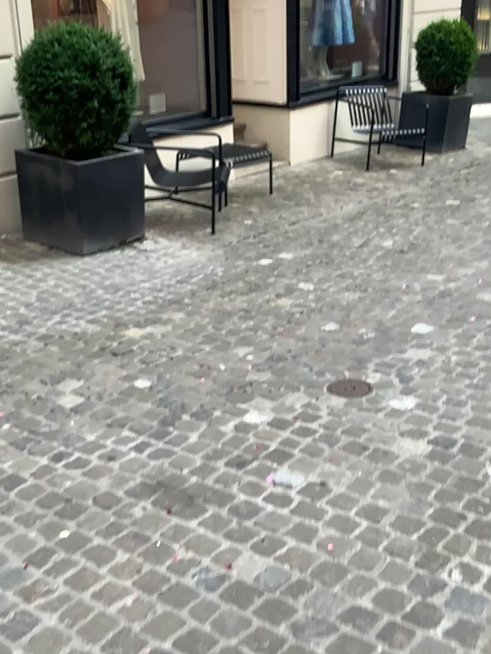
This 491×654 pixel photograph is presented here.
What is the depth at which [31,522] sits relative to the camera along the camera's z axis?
101 inches

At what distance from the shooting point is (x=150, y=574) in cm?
228

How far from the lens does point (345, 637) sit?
2.00 meters

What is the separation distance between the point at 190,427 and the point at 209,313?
1.33 metres

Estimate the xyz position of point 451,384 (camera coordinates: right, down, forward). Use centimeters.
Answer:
(81, 23, 332)

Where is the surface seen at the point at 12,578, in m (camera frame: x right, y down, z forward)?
(-0.63, 0.68, 2.30)

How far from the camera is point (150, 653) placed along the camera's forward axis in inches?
78.3

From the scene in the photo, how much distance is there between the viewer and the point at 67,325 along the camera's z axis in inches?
168

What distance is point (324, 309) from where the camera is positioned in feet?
14.1

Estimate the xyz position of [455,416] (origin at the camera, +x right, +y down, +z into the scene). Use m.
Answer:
(0.76, 0.32, 3.06)

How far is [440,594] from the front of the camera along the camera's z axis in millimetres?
2134

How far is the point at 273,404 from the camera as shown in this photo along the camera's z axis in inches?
128

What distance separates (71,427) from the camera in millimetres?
3151
